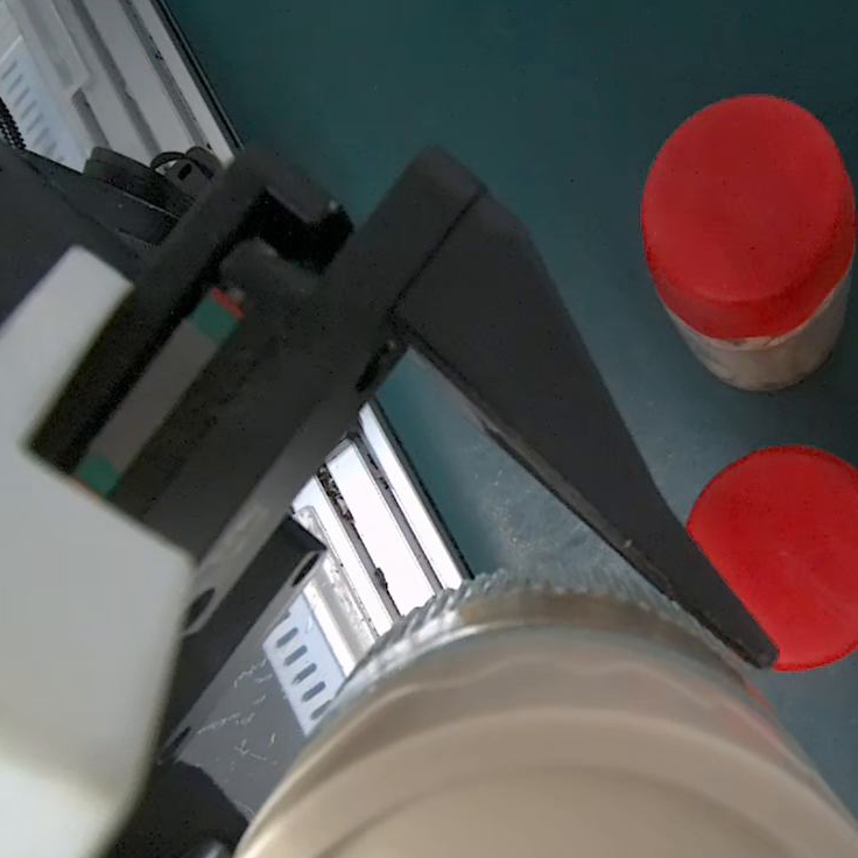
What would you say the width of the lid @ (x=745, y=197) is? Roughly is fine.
3 in

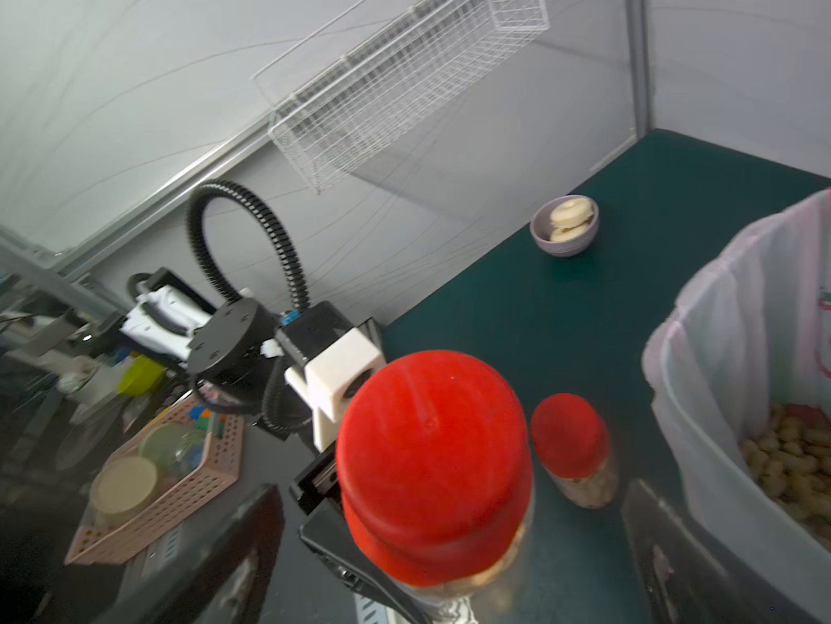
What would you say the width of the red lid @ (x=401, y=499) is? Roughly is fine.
2 in

